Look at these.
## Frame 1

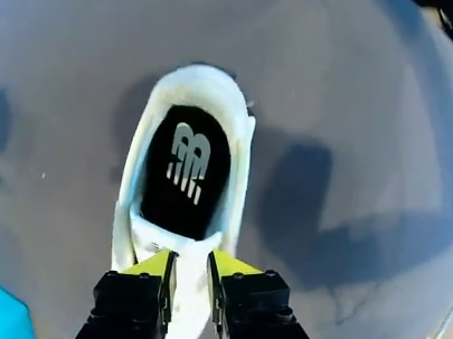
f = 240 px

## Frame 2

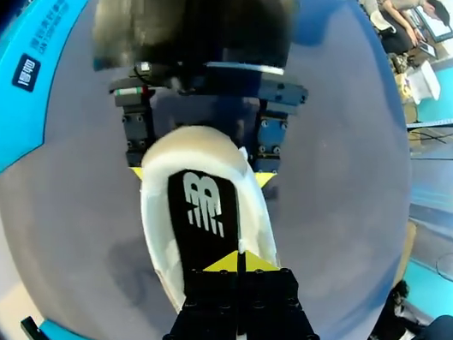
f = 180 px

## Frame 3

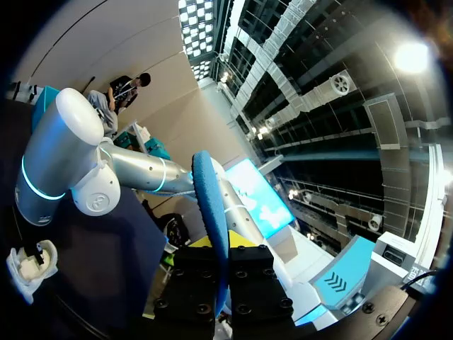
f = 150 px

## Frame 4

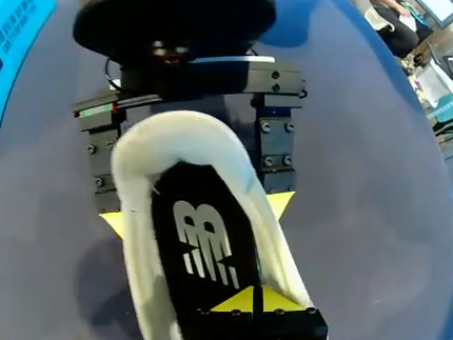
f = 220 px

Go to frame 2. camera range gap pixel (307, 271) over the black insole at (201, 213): 2 inches
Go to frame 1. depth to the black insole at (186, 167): 7 inches
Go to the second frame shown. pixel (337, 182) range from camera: 8 inches
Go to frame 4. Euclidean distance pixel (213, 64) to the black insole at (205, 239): 4 inches
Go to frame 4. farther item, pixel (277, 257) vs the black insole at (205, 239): the black insole at (205, 239)
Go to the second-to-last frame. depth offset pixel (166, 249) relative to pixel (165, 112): -34 inches
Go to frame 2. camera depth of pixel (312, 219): 8 inches
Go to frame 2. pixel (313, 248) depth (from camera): 8 inches
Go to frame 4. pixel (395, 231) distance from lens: 7 inches
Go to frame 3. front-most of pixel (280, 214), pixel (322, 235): pixel (280, 214)
